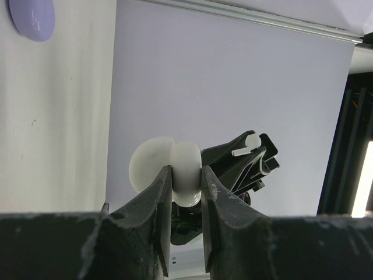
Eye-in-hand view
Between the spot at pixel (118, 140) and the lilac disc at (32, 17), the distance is 651 millimetres.
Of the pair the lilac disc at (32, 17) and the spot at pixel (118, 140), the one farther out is the spot at pixel (118, 140).
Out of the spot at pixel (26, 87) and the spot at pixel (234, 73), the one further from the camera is the spot at pixel (234, 73).
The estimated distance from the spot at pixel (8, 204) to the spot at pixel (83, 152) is 248 millimetres.
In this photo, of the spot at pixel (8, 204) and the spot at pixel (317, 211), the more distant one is the spot at pixel (317, 211).
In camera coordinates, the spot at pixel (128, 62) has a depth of 765 millimetres.
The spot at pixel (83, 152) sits 436 millimetres from the camera.
